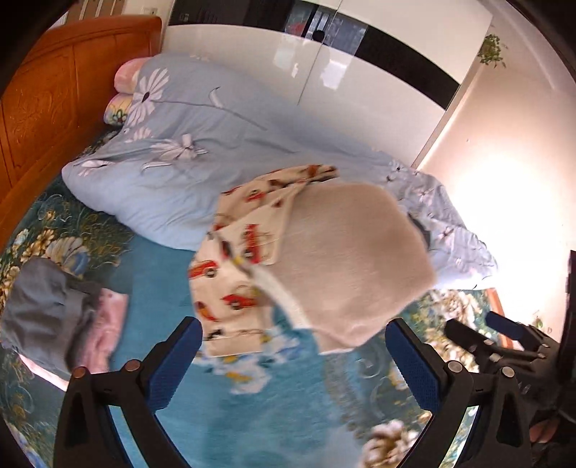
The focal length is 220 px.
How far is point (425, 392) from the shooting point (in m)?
0.059

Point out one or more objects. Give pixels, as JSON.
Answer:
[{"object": "beige fleece garment", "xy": [356, 259]}, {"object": "orange wooden headboard", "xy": [43, 97]}, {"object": "light blue floral duvet", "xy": [187, 151]}]

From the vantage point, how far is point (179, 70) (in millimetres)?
534
